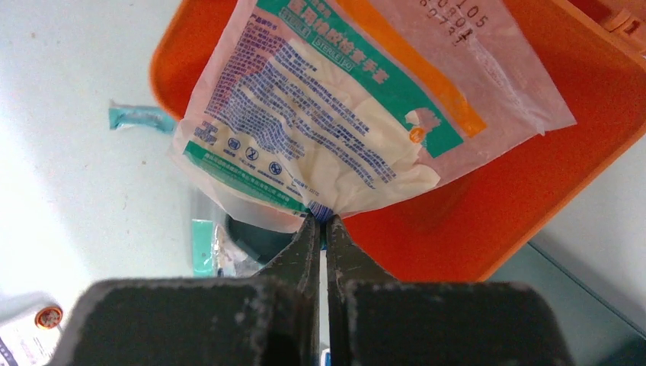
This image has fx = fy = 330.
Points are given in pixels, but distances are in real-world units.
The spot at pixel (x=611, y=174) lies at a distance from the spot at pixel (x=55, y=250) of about 23 inches.
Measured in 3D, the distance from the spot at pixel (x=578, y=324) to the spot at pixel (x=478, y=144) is 10 inches.
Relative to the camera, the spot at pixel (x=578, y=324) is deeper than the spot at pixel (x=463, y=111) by 6 inches.
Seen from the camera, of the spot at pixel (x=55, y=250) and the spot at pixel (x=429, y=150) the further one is the spot at pixel (x=55, y=250).
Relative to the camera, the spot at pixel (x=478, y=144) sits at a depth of 5 inches.
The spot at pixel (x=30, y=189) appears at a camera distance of 15 inches.
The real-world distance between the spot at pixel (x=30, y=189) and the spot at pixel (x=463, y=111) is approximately 19 inches.
